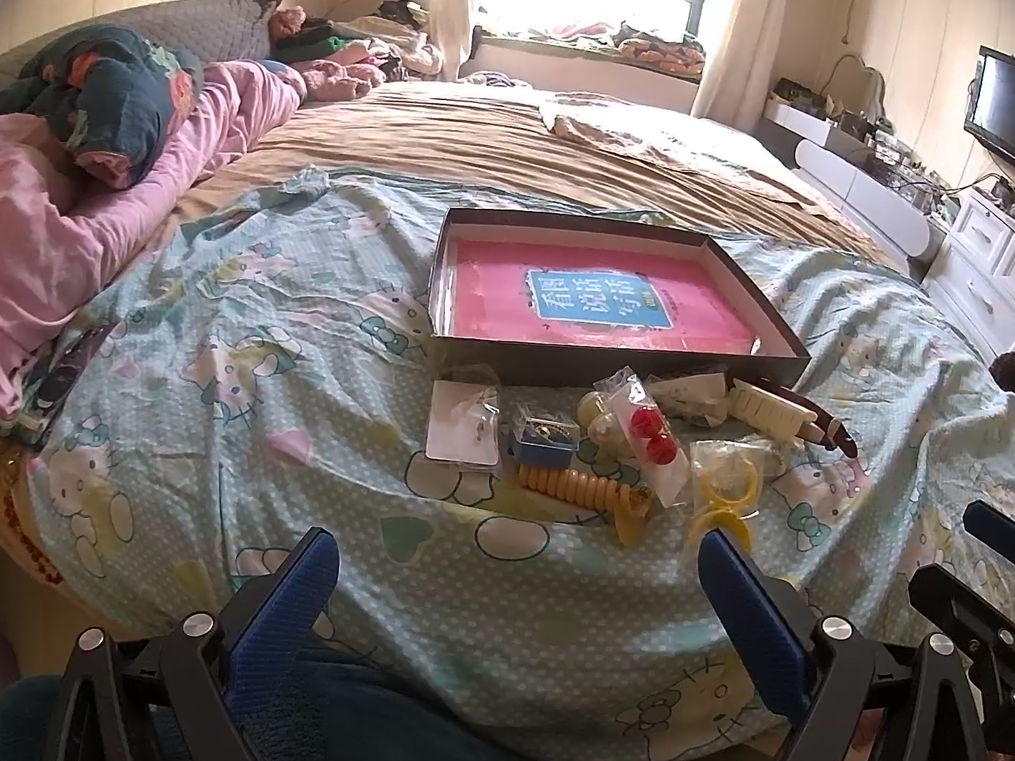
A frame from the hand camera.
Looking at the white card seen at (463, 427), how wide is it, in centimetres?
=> 4 centimetres
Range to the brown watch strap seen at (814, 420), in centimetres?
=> 24 centimetres
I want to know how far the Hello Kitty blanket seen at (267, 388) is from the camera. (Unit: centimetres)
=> 27 centimetres
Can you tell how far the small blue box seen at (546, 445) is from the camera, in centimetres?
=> 23 centimetres
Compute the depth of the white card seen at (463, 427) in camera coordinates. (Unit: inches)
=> 10 inches
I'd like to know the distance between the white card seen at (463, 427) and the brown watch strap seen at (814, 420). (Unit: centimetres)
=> 23 centimetres
